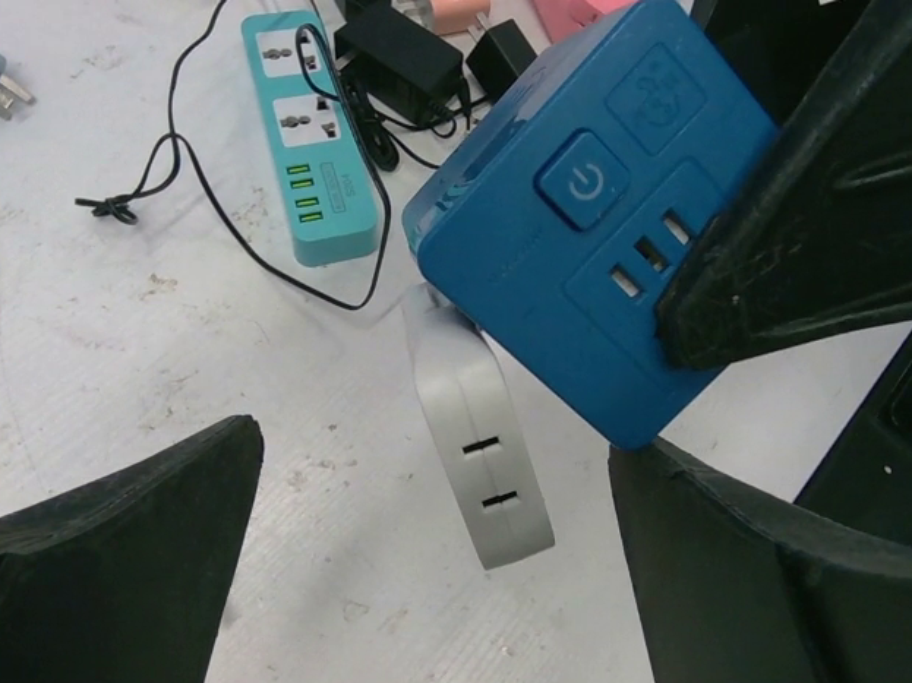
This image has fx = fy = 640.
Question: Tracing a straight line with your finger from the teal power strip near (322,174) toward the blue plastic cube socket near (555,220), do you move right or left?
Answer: right

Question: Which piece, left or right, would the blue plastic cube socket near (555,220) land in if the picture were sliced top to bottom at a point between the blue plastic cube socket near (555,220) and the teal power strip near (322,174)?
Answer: right

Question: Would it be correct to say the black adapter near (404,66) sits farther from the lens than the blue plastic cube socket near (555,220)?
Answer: yes

